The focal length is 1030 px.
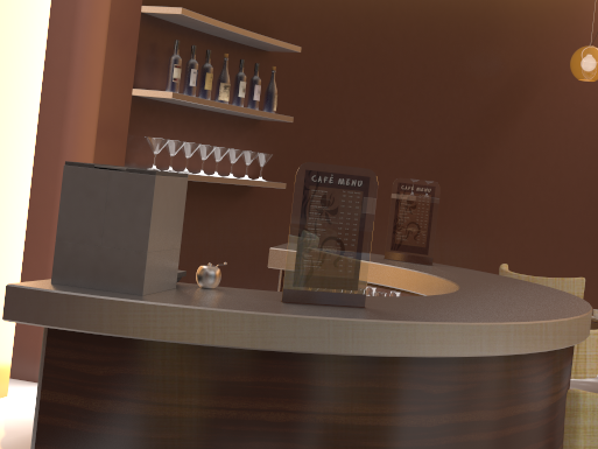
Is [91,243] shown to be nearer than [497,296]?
Yes

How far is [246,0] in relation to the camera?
6.42 meters

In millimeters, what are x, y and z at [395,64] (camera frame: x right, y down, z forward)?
(726, -1199, 7693)

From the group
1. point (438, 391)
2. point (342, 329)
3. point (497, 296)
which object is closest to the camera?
point (342, 329)

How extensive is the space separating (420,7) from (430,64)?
1.48 feet

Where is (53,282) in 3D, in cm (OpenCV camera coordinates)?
(-67, 16, 292)

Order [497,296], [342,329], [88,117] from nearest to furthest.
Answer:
[342,329], [497,296], [88,117]

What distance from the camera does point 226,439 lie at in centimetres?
282

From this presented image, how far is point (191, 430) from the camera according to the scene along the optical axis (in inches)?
111

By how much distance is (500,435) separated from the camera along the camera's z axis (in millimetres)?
3209

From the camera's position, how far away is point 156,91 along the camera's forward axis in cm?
552

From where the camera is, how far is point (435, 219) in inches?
200

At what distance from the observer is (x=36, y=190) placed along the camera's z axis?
6.64 metres

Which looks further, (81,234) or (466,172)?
(466,172)

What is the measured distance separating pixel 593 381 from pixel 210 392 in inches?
257

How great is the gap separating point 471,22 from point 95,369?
6048mm

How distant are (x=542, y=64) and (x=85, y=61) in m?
4.08

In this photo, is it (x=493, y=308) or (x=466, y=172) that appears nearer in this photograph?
(x=493, y=308)

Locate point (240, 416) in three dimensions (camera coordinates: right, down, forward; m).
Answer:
(-0.15, 0.52, 2.83)

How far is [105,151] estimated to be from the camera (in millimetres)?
5658

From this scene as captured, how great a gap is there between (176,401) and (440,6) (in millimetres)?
5756

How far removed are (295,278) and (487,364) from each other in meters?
0.65

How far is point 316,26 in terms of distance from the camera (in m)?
7.03
